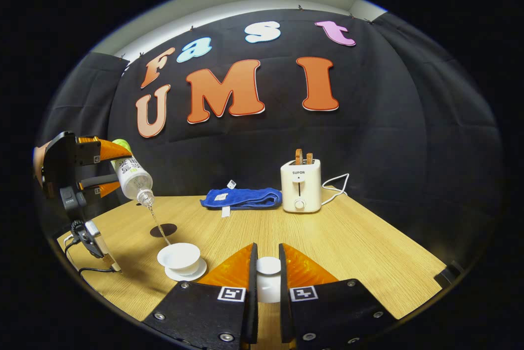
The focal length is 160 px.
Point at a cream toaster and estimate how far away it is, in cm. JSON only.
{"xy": [300, 186], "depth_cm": 45.2}
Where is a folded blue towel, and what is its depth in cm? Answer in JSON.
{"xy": [242, 197], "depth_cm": 59.7}
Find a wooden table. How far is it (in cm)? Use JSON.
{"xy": [368, 251], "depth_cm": 22.7}
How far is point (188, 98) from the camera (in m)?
0.618
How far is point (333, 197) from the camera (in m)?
0.547
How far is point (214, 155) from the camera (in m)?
0.694
